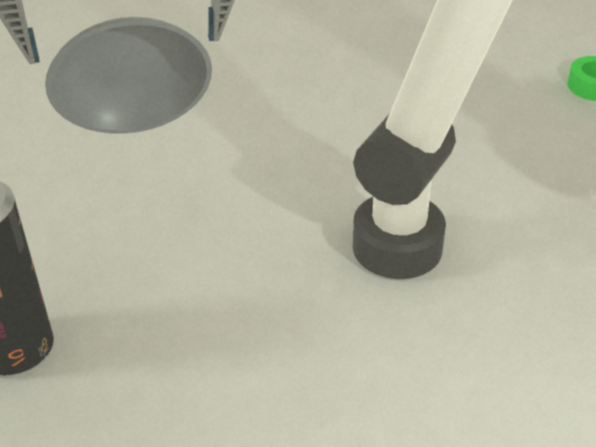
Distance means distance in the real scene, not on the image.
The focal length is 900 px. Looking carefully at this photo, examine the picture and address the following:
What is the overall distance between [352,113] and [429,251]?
22.2 cm

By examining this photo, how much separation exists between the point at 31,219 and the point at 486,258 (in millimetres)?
362

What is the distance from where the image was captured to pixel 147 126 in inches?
20.33

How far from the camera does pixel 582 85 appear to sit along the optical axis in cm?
84.8

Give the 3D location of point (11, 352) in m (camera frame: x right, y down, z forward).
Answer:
(-0.186, 0.083, 0.593)

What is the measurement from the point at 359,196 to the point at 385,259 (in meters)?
0.10

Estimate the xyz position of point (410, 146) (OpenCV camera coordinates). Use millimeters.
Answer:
(75, -51, 602)

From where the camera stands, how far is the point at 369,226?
668 mm

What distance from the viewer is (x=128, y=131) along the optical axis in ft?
1.69

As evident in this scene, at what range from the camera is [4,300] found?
1.852ft

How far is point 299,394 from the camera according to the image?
1.956ft

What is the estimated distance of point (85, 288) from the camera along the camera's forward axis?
0.67m

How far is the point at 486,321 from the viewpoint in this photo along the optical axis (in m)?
0.64
